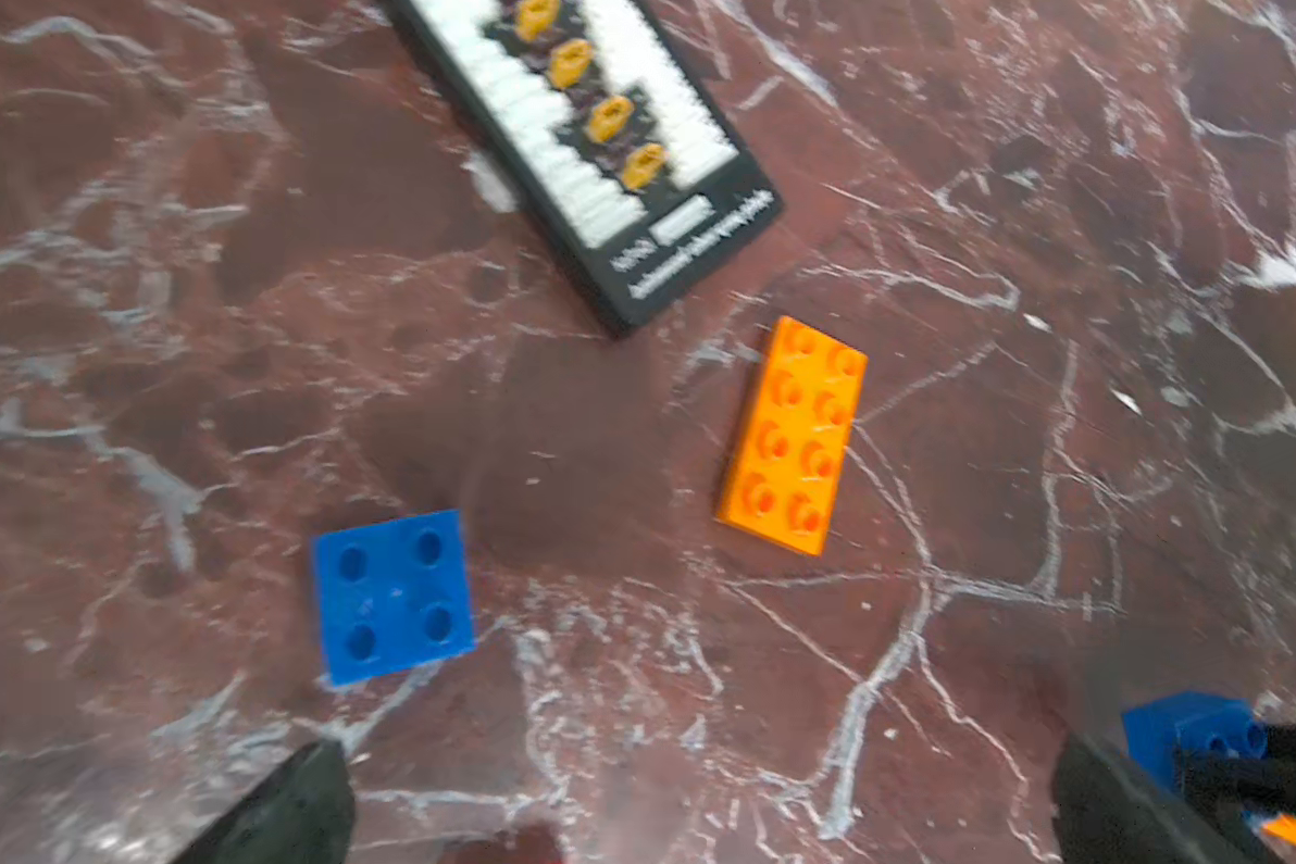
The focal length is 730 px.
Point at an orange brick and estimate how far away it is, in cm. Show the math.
Position in the image: (807, 392)
Edges: (767, 538), (826, 336)
Size in pixels = sqrt((826 - 767)^2 + (538 - 336)^2) = 210 px
Physical size: about 6.3 cm
Distance from the camera = focal length * physical size / size in pixels = 730 * 6.3 / 210 = 21.9 cm
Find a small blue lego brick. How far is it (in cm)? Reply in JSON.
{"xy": [394, 591], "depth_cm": 16.8}
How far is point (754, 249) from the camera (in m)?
0.24
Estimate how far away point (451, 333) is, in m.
0.20
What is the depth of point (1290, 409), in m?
0.33
